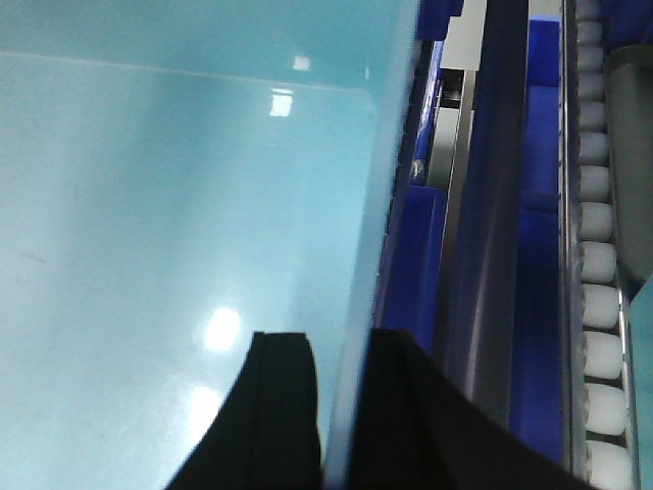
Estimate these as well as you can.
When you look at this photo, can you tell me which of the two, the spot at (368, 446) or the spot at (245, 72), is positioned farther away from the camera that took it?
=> The spot at (245, 72) is more distant.
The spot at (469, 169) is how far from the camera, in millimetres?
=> I'd estimate 367 millimetres.
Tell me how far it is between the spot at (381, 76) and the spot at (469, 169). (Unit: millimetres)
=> 154 millimetres or so.
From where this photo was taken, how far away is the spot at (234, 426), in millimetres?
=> 80 millimetres from the camera.
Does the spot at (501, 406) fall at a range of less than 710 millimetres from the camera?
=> Yes.
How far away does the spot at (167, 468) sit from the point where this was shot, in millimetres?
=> Around 211 millimetres.
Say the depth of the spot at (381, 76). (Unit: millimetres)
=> Roughly 237 millimetres.
